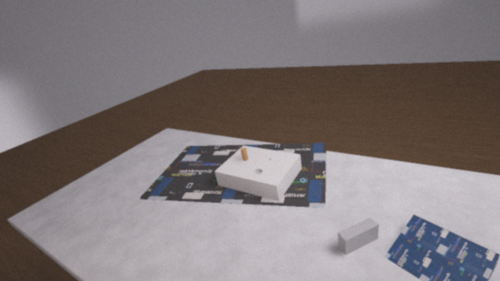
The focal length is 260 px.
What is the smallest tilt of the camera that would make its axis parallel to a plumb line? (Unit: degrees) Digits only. 63
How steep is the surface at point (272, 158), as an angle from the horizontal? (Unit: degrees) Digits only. 0
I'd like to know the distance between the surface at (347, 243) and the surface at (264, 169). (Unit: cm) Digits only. 30.0
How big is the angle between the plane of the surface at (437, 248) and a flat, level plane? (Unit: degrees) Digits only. 15
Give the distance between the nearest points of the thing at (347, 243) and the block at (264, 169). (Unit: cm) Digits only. 19.2
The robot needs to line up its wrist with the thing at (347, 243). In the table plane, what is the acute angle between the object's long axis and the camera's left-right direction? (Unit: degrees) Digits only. 21
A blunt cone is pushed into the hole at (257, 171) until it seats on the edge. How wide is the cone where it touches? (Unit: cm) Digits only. 3.0
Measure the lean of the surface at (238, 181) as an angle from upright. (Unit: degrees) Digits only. 0
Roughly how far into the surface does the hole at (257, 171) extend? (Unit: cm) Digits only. 1.3
